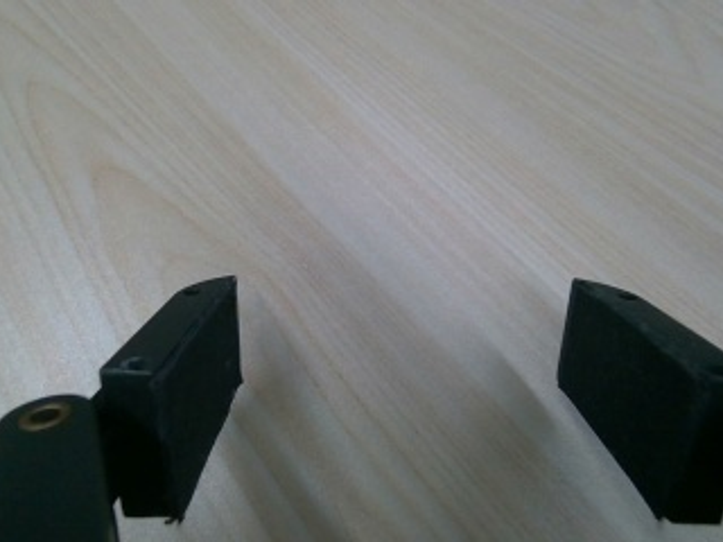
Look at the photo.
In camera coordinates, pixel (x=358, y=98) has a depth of 14.9 centimetres.
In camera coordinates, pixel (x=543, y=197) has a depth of 13.5 centimetres.
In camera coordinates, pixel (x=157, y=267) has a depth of 12.0 centimetres.
